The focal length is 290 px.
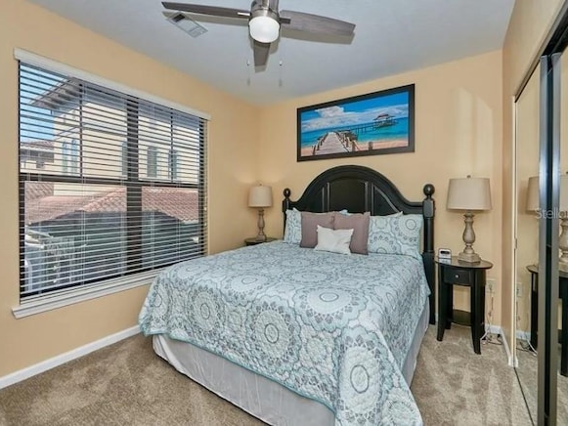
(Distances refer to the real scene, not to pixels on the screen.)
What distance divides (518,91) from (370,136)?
59.9 inches

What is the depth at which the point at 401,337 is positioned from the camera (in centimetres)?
169

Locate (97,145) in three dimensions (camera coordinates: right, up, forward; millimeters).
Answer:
(-1648, 600, 2581)

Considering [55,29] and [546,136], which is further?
[55,29]

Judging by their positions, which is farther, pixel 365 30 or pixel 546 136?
pixel 365 30

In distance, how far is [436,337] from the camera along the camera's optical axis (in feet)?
8.68

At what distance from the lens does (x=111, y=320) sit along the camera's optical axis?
2684 millimetres

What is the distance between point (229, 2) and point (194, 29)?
1.63ft

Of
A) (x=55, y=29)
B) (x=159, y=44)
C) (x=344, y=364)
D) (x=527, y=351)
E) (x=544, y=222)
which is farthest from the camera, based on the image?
(x=159, y=44)

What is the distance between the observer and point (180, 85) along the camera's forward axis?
326 centimetres

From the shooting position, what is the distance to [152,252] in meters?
3.07

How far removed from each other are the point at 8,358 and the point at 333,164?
3.49m

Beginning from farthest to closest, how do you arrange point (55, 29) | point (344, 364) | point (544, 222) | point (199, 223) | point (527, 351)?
point (199, 223)
point (55, 29)
point (527, 351)
point (544, 222)
point (344, 364)

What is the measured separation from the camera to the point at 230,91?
149 inches

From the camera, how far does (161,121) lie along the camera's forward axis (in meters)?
3.10

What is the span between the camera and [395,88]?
328cm

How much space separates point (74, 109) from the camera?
2414 mm

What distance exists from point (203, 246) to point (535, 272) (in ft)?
10.3

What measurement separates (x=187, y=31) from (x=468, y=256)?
10.4ft

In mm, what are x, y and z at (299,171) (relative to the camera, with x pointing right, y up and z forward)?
(220, 578, 4037)

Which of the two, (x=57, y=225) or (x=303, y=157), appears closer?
(x=57, y=225)

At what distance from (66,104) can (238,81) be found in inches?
70.6

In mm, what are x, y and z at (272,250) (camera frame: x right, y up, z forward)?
(-117, -380, 2933)
